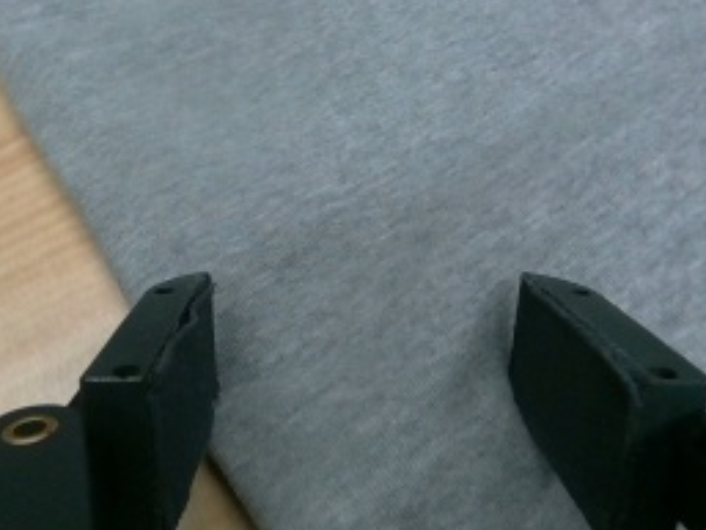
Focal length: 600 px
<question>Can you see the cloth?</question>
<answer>Yes.</answer>
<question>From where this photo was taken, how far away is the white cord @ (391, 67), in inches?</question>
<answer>The camera can't see the white cord from here.</answer>
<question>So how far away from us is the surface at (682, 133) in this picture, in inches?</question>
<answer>About 5.0 inches.</answer>
